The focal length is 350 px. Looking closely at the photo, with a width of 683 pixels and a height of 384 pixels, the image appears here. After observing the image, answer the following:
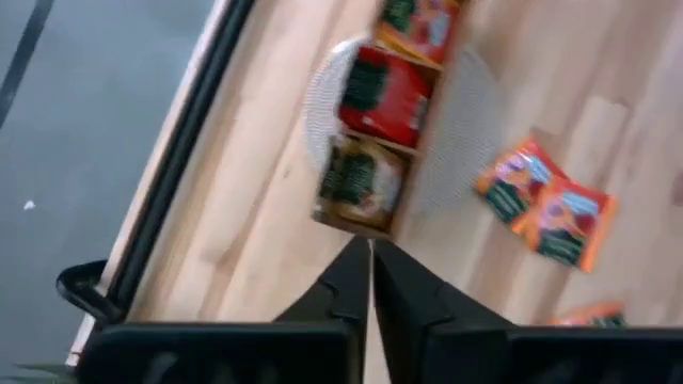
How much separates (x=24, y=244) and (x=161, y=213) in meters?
1.419

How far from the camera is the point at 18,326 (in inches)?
51.71

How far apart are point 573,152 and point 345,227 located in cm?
23.9

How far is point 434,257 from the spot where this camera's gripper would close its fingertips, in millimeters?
253

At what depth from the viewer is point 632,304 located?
32.4 cm

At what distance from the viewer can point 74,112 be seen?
1.322 metres

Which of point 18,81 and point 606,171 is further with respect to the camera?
point 18,81

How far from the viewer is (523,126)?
1.123 feet

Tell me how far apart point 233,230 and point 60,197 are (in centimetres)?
135.8

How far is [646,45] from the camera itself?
334 mm

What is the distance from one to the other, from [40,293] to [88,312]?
4.429ft

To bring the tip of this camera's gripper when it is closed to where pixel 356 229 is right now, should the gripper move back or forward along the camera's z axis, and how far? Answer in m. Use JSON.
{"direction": "forward", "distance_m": 0.180}

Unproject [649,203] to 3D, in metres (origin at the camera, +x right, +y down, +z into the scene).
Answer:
(0.292, 0.008, 0.326)

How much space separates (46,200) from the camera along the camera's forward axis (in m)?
1.320

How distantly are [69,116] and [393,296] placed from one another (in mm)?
1674

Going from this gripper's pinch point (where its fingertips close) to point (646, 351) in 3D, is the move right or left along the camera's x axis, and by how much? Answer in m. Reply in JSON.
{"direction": "right", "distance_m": 0.021}

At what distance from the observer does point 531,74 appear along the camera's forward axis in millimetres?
344

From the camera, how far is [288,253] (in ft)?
1.185

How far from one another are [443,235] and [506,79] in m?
0.169

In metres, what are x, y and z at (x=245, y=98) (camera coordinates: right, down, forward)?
(-0.106, -0.105, 0.374)

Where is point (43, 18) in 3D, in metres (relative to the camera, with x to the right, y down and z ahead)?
(-1.188, -0.697, 1.355)

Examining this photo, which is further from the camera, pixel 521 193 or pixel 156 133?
pixel 156 133

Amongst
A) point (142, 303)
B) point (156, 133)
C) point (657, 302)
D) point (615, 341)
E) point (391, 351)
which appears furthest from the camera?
point (156, 133)

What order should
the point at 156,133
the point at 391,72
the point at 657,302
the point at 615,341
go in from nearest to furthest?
the point at 615,341 → the point at 391,72 → the point at 657,302 → the point at 156,133

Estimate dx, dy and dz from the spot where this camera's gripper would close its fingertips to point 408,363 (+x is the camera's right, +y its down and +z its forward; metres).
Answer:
(0.003, 0.015, -0.040)

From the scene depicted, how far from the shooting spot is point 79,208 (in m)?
1.306
